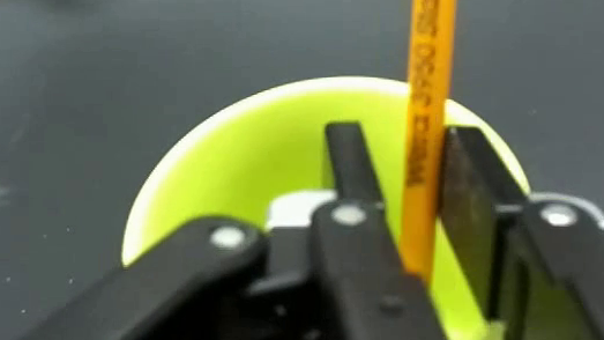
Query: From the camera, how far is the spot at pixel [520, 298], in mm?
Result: Roughly 133mm.
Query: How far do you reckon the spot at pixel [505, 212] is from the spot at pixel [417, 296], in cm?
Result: Roughly 4.0cm.
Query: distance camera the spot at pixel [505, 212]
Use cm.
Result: Roughly 13.8cm.
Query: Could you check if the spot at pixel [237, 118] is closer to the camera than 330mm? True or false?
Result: True.
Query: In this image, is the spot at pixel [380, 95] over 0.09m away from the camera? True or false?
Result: True.
